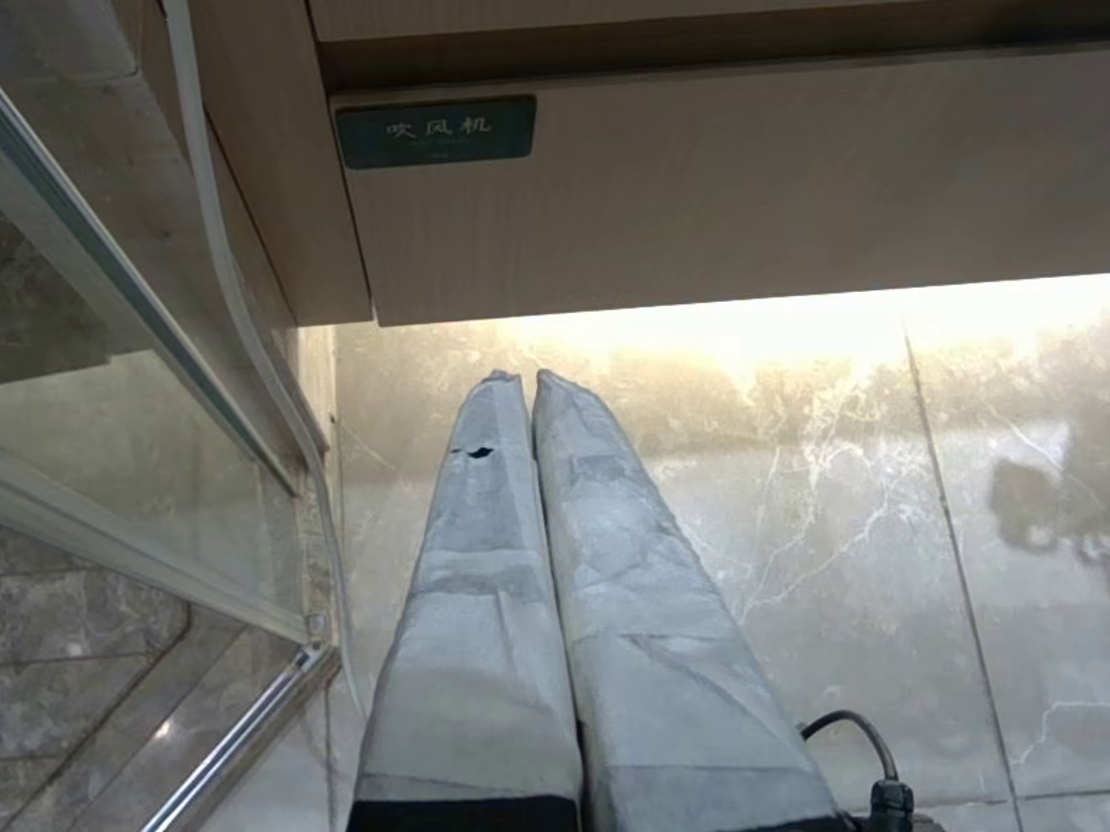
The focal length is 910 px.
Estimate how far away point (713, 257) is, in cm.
63.8
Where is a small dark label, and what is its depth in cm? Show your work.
Position in the image: (435, 132)
Edges: (337, 140), (535, 125)
Size in pixels = sqrt((535 - 337)**2 + (140 - 125)**2) = 199 px
True size ~ 10.2 cm
Distance from the camera = focal length * true size / size in pixels = 910 * 10.2 / 199 = 46.6 cm
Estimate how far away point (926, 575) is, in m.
0.858
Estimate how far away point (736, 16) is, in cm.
40.8
